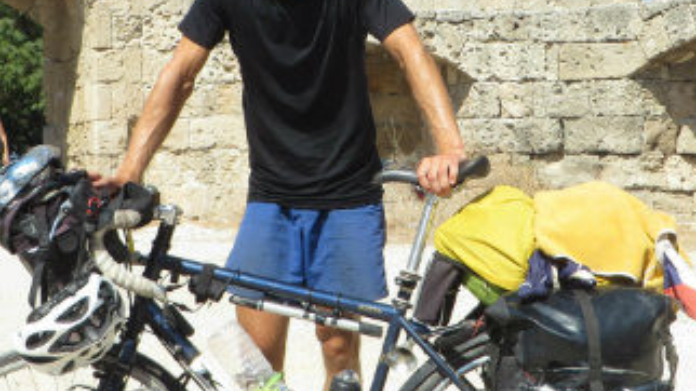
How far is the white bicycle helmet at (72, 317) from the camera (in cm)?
191.0
